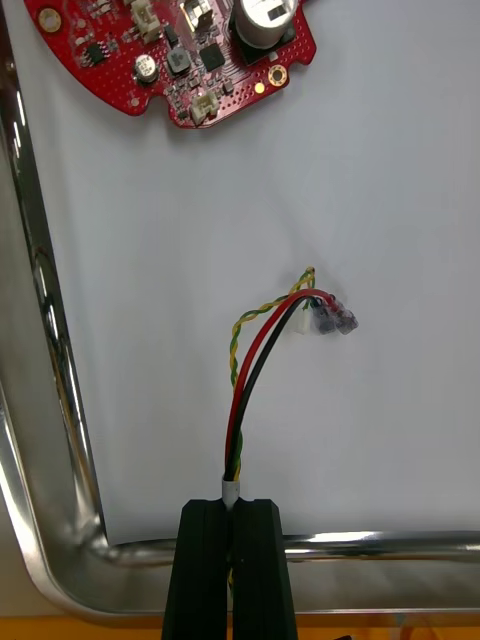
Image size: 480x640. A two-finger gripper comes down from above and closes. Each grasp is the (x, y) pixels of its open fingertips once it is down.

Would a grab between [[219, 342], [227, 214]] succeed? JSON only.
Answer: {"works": false, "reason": "finger_hits_object"}

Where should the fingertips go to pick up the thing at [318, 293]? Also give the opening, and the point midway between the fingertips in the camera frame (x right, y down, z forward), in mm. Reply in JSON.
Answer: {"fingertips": [[213, 364], [377, 316]], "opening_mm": 64, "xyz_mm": [24, 8, 150]}

